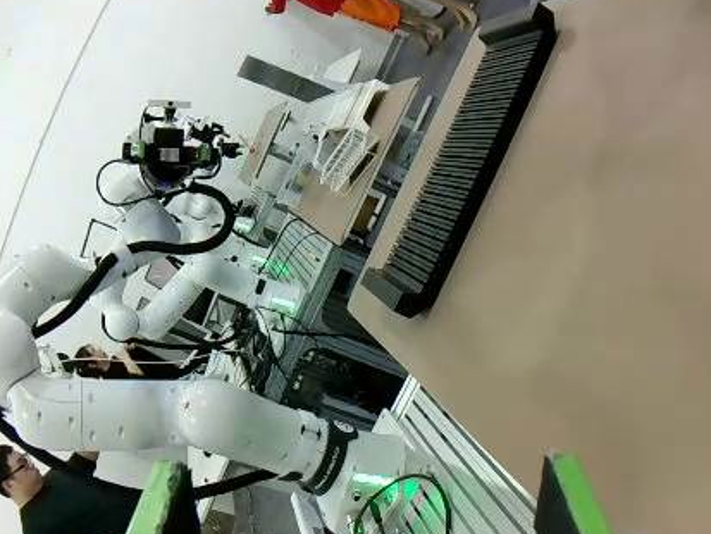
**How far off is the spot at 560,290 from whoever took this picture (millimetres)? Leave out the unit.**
598

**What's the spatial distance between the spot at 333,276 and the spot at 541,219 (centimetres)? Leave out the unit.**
141

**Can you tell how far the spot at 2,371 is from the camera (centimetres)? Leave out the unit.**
80

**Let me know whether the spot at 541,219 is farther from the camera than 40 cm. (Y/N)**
Y

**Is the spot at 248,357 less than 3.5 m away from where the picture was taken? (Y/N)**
Y

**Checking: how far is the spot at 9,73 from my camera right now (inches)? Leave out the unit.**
170

